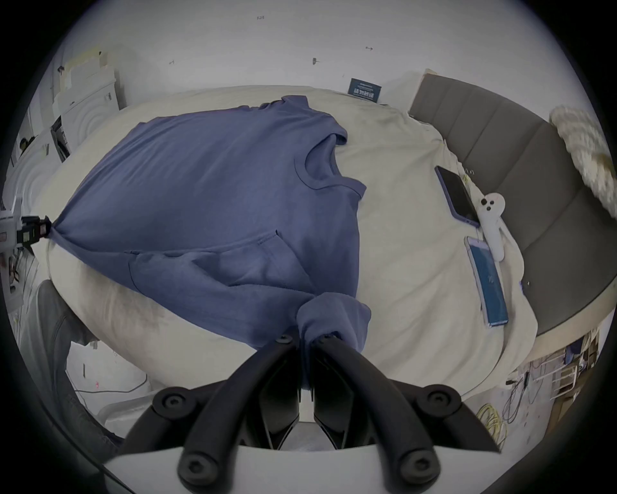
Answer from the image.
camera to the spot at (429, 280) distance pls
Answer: 0.181 metres or so.
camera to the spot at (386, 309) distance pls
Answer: 0.160 metres or so.
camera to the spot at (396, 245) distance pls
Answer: 0.203 metres or so.
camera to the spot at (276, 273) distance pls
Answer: 0.159 metres or so.
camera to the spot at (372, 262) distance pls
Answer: 0.187 metres or so.
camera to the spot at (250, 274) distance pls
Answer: 0.156 metres or so.
